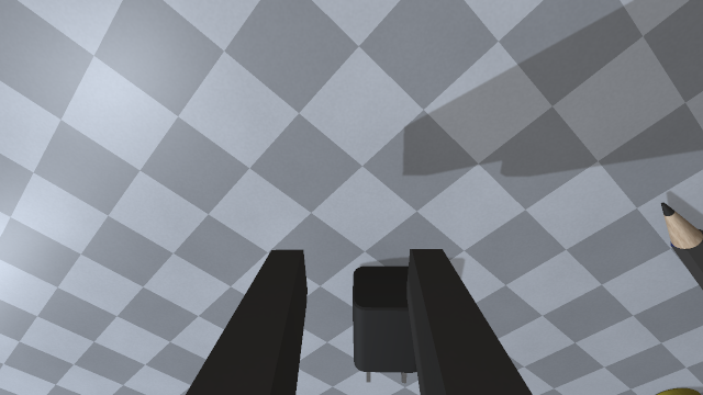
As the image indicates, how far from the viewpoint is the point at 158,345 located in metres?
0.150

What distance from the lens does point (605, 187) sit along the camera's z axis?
10.4 cm

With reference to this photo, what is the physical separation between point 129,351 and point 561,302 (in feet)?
0.534

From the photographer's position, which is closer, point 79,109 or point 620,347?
point 79,109

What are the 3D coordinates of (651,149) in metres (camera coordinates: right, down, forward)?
(0.076, -0.012, 0.097)

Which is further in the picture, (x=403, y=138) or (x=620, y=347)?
(x=620, y=347)

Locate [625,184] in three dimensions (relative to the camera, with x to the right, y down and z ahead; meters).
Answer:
(0.073, -0.003, 0.103)

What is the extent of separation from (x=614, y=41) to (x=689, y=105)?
0.027 metres

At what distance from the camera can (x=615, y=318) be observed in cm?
13.3

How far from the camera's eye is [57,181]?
0.108 metres

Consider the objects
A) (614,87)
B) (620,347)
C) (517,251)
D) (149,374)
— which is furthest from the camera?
(149,374)

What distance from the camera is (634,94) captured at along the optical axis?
0.090 meters

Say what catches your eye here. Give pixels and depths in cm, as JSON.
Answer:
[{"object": "plug", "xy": [382, 320], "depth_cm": 11.0}]

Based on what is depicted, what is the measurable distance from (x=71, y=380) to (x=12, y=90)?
0.436ft

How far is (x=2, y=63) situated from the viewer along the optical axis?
0.090m

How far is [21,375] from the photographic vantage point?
166mm

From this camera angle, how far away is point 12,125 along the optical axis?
9.9 centimetres

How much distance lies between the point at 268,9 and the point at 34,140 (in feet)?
0.239
